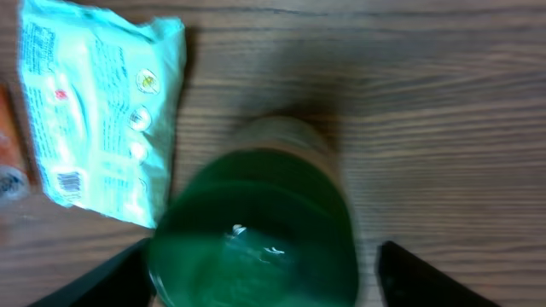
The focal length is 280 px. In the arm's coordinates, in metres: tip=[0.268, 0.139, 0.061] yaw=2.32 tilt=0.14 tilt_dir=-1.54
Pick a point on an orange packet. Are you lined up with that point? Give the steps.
Orange packet: pixel (14, 170)
Where the gripper would land: (270, 253)
Offset right in the picture ≈ -0.170 m
Offset up in the picture ≈ -0.005 m (measured parallel to the ground, though from here the point appears above the landing spot)
Picture right, in the arm's axes = (cos(yaw), sin(yaw)) = (cos(2.32), sin(2.32)) = (-0.681, 0.732)
Picture up, in the arm's axes = (-sin(yaw), cos(yaw)) = (-0.732, -0.681)
Move = offset right × picture right + offset up × picture up = -0.170 × (-0.681, 0.732) + (-0.005) × (-0.732, -0.681) = (0.119, -0.121) m
Goal = tip + move = (0.268, 0.139) + (0.119, -0.121) = (0.387, 0.018) m
Distance to move = √(0.119² + (-0.121)²) = 0.170 m
Lined up (within 0.02 m)? 0.170 ≥ 0.02, so no
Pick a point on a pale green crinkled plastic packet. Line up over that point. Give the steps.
Pale green crinkled plastic packet: pixel (101, 63)
Where the gripper would land: (270, 253)
Offset right in the picture ≈ -0.083 m
Offset up in the picture ≈ 0.061 m
Picture right, in the arm's axes = (cos(yaw), sin(yaw)) = (cos(2.32), sin(2.32)) = (-0.681, 0.732)
Picture up, in the arm's axes = (-sin(yaw), cos(yaw)) = (-0.732, -0.681)
Move = offset right × picture right + offset up × picture up = -0.083 × (-0.681, 0.732) + 0.061 × (-0.732, -0.681) = (0.012, -0.102) m
Goal = tip + move = (0.268, 0.139) + (0.012, -0.102) = (0.280, 0.037) m
Distance to move = √(0.012² + (-0.102)²) = 0.103 m
Lined up before the move (within 0.02 m)? 0.103 ≥ 0.02, so no
